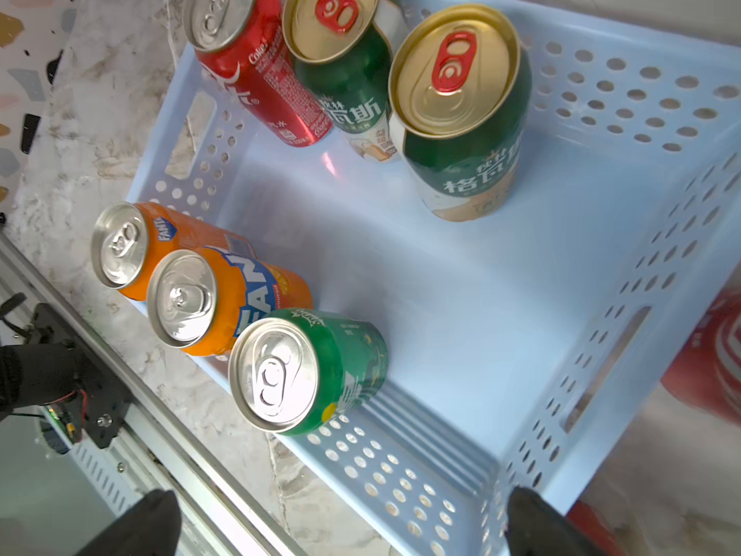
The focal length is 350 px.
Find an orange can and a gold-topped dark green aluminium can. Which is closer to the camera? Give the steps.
Orange can: pixel (213, 289), depth ~ 19.5 cm
Gold-topped dark green aluminium can: pixel (461, 76), depth ~ 14.7 cm
Compare the depths: 14.7 < 19.5
Closer to the camera: gold-topped dark green aluminium can
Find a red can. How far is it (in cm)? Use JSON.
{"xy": [234, 29], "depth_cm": 20.0}
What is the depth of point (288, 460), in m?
0.305
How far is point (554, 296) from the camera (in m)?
0.228
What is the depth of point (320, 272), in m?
0.297
